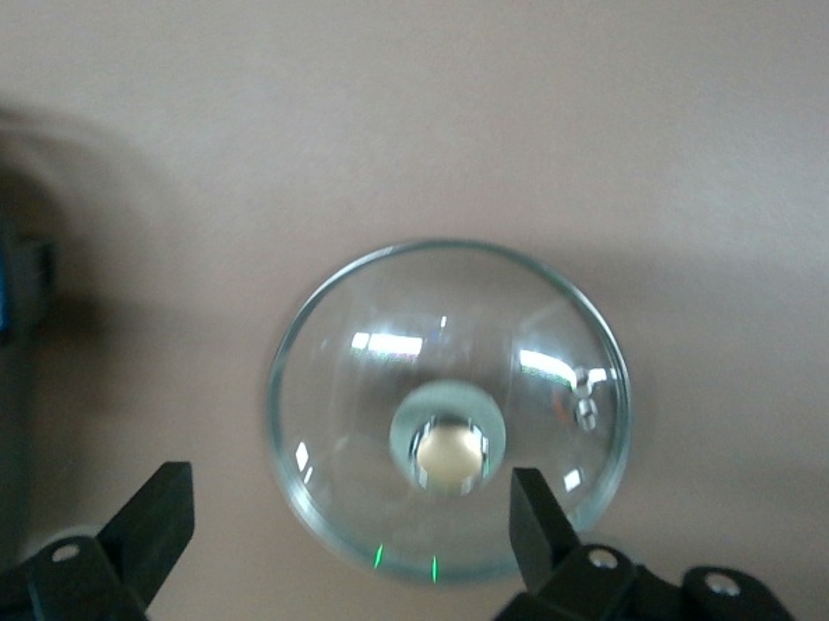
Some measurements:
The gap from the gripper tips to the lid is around 0.162 meters.
